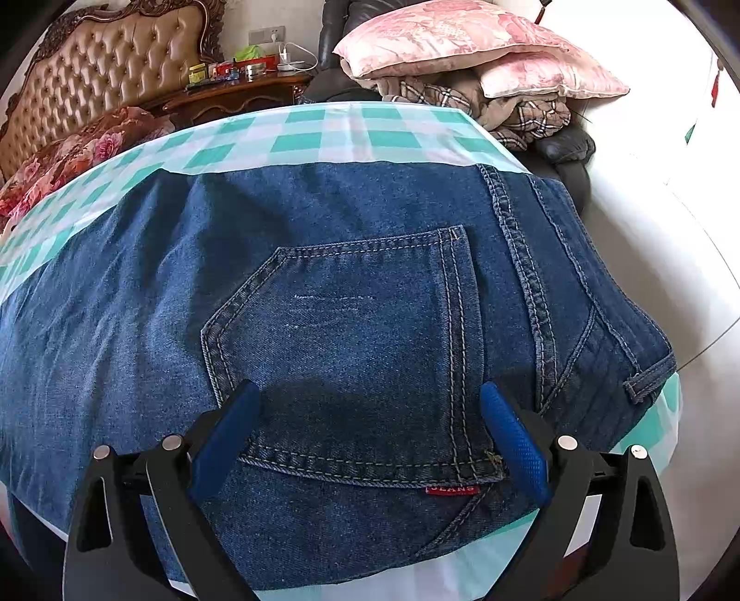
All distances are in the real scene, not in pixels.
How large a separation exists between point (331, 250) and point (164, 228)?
0.437 ft

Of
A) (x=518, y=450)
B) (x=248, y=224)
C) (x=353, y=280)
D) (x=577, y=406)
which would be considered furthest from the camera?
(x=248, y=224)

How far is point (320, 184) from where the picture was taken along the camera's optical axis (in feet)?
0.60

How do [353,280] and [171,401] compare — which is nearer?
[171,401]

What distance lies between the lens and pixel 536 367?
0.364ft

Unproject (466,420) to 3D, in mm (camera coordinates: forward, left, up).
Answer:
(100, -36, -44)

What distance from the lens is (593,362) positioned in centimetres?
10.9

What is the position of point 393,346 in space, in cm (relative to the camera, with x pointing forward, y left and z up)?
(11.9, -0.9, -1.7)

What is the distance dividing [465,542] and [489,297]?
110 mm

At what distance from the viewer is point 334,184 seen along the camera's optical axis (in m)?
0.18

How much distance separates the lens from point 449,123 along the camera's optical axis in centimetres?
35.2

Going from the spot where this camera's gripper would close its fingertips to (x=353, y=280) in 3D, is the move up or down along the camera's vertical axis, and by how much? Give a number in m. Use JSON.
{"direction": "up", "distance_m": 0.050}

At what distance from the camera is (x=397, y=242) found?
0.15 m

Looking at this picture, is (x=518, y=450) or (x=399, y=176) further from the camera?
(x=399, y=176)

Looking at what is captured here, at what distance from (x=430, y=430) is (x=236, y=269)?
0.13 m

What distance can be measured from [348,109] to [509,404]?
44.7cm

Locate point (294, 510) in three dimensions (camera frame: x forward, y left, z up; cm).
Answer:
(8.0, 2.8, -7.3)

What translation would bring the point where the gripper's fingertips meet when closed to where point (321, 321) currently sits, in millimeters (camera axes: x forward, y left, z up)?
(0, 25, 30)

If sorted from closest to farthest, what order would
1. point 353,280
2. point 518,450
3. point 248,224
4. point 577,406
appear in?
point 518,450
point 577,406
point 353,280
point 248,224

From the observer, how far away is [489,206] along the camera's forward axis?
6.28 inches

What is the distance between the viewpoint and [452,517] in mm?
79

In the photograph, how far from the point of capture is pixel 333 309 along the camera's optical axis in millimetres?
134

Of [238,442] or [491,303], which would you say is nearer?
[238,442]

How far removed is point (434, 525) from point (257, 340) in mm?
107

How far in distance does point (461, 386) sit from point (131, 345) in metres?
0.17

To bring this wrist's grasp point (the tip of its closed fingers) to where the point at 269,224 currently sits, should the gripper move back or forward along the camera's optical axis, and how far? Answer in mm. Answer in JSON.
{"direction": "forward", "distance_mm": 41}

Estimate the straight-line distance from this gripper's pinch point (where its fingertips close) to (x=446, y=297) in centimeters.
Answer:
5.3
